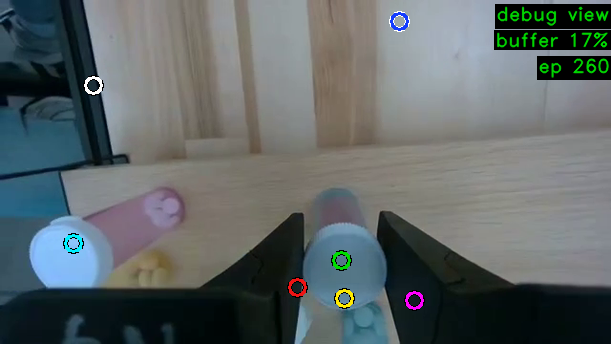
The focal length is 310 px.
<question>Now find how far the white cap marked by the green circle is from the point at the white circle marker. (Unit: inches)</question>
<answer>Approximately 8.1 inches</answer>
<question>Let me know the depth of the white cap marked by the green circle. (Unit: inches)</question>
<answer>Approximately 3.7 inches</answer>
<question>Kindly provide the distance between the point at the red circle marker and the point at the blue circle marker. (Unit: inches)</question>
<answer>Approximately 6.1 inches</answer>
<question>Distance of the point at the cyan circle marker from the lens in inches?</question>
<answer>Approximately 4.1 inches</answer>
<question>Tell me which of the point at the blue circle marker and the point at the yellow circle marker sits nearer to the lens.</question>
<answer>The point at the yellow circle marker</answer>
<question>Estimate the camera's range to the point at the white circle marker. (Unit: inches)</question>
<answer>Approximately 8.0 inches</answer>
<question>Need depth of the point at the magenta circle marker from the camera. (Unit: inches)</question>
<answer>Approximately 3.0 inches</answer>
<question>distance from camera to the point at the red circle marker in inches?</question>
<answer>Approximately 3.7 inches</answer>
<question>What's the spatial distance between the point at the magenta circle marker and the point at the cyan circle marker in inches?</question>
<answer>Approximately 4.3 inches</answer>
